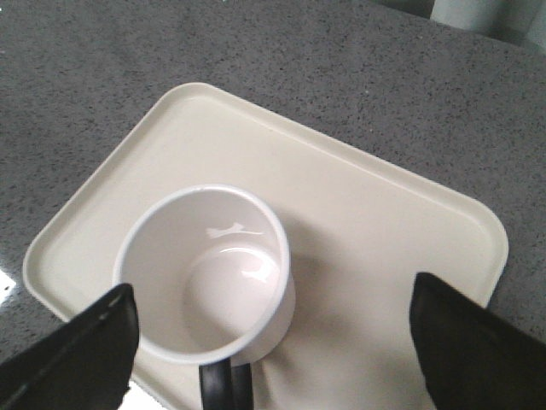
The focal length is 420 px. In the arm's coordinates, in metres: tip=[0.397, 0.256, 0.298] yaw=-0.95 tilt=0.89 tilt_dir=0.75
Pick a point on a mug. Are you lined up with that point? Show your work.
Mug: pixel (203, 260)
Where the gripper would land if lowered straight down: (325, 381)
Error right in the picture ≈ -0.083 m
Error up in the picture ≈ 0.085 m
Picture right, in the arm's axes = (cos(yaw), sin(yaw)) = (cos(-0.95), sin(-0.95)) = (0.582, -0.813)
Picture up, in the arm's axes = (-sin(yaw), cos(yaw)) = (0.813, 0.582)
Move = error right × picture right + error up × picture up = -0.083 × (0.582, -0.813) + 0.085 × (0.813, 0.582) = (0.021, 0.117) m
Goal = tip + move = (0.397, 0.256) + (0.021, 0.117) = (0.418, 0.373) m
Length of the move = √(0.021² + 0.117²) = 0.119 m
Lined up (within 0.02 m)? 0.119 ≥ 0.02, so no
